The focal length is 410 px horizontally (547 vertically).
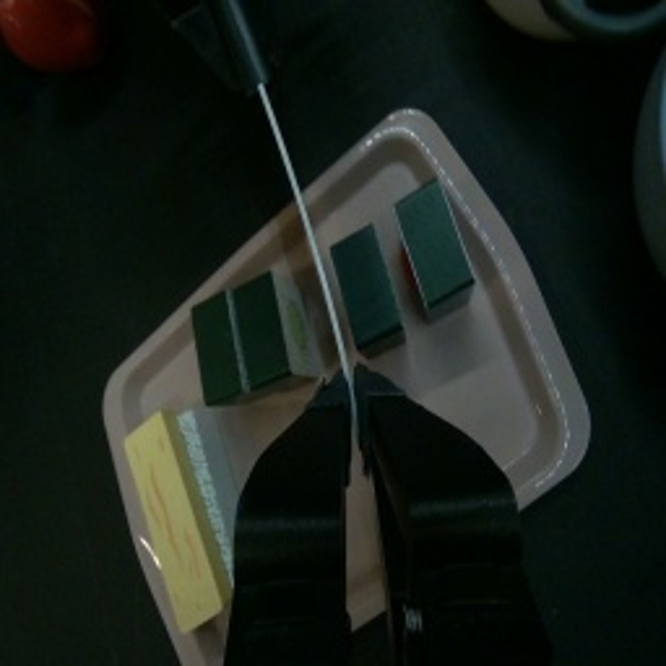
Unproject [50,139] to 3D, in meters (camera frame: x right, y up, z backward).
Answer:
(-0.201, 0.101, -0.285)

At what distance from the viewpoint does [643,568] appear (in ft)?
0.563

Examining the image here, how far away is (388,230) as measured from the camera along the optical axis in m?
0.215

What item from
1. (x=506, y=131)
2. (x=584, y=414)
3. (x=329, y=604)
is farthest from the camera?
(x=506, y=131)

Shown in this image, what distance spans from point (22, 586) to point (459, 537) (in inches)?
11.59

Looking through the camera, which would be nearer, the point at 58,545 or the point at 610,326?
the point at 610,326

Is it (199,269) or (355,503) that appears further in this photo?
(199,269)

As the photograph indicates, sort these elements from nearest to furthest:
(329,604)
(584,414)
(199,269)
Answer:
(329,604)
(584,414)
(199,269)

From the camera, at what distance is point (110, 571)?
23.6 centimetres

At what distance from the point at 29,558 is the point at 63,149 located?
20.2 cm

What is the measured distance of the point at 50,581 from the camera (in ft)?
0.804

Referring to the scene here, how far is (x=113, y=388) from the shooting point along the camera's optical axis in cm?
23.8

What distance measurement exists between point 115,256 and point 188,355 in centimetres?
7.6

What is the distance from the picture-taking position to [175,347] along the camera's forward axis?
9.33 inches

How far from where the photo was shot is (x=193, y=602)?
0.185m

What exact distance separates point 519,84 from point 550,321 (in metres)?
0.094

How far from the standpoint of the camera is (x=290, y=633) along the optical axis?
0.217ft

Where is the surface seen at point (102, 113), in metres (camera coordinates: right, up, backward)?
(-0.158, 0.111, -0.276)

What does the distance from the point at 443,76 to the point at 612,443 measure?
0.520ft

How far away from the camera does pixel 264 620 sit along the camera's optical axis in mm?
67

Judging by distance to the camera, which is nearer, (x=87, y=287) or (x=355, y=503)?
(x=355, y=503)

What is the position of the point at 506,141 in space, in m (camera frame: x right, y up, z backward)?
(0.086, 0.072, -0.205)

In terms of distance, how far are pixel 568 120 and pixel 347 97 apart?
0.114 m
